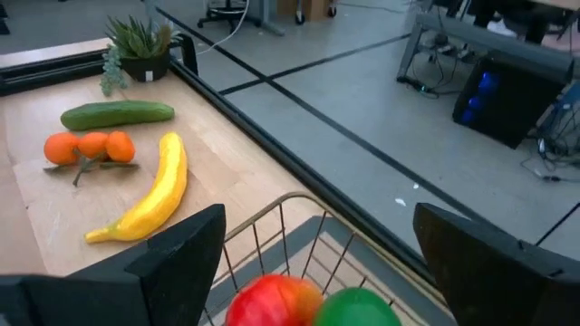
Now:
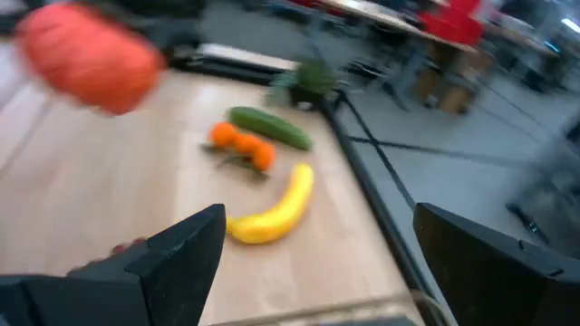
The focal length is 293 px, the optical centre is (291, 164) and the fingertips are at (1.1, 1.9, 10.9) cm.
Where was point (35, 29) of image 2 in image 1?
out of view
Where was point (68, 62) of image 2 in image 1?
out of view
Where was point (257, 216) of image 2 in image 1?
[137, 207]
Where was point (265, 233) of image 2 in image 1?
[151, 218]
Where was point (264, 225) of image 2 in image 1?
[147, 212]
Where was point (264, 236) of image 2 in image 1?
[151, 222]
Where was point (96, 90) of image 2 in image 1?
out of view
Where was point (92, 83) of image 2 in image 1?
out of view
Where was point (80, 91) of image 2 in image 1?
out of view
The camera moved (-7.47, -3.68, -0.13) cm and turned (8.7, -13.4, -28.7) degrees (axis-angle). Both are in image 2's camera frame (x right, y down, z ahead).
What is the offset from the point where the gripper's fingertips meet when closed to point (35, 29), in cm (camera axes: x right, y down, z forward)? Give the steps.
In image 1: out of view, so can't triangulate
Estimated depth ≈ 17.4 cm
Right of the camera ≈ -15.4 cm
Down from the camera ≈ -8.1 cm
From the fingertips = (right, down, depth) - fingertips = (-15.4, -8.1, 17.4) - (1.1, 1.9, 10.9) = (-16.5, -10.0, 6.5) cm
Between the fingers? no
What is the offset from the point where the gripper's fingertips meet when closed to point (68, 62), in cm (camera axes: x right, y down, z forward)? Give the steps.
In image 1: out of view, so can't triangulate
Estimated depth ≈ 17.3 cm
Right of the camera ≈ -13.3 cm
Down from the camera ≈ -6.1 cm
From the fingertips = (right, down, depth) - fingertips = (-13.3, -6.1, 17.3) - (1.1, 1.9, 10.9) = (-14.4, -8.0, 6.4) cm
Between the fingers? no
